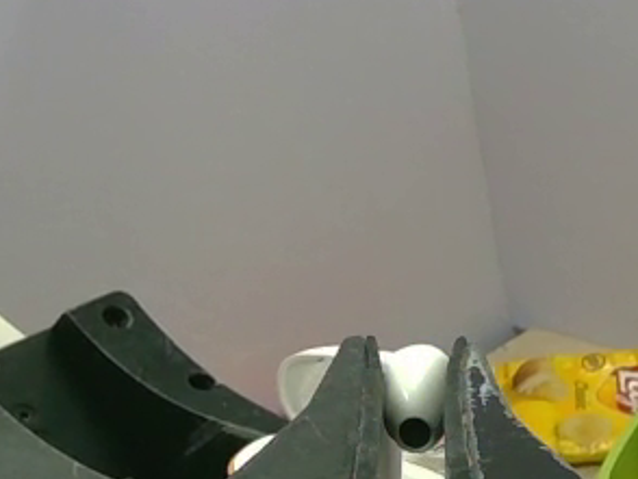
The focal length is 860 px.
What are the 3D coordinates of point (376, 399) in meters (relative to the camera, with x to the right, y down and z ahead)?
(0.008, 0.021, 0.112)

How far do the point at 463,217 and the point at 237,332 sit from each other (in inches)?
12.05

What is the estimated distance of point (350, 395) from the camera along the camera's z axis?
0.371 feet

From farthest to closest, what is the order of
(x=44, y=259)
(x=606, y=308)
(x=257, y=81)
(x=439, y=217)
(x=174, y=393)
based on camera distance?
(x=439, y=217), (x=606, y=308), (x=257, y=81), (x=44, y=259), (x=174, y=393)

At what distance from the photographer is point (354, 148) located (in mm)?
901

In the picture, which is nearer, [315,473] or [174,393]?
[315,473]

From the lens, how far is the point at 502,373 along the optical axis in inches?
34.27

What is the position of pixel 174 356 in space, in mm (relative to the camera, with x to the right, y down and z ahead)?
(-38, 31, 234)

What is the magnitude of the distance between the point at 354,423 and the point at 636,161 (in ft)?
2.542

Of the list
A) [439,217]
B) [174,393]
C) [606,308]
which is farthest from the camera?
[439,217]

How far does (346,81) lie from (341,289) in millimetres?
218

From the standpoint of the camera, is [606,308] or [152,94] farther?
[606,308]

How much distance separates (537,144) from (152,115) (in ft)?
1.321

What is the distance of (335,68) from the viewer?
2.880 ft

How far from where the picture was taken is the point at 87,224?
76.7 cm

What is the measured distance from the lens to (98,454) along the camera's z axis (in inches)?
8.81

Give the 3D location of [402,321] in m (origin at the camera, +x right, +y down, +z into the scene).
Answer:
(0.096, 0.093, 0.964)

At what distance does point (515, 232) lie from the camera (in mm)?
990

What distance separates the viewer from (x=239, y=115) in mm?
828

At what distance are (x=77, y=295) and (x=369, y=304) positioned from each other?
313 mm

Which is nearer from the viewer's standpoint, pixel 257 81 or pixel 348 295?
pixel 257 81

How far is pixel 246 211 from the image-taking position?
0.845 meters

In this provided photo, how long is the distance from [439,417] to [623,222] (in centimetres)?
78.4
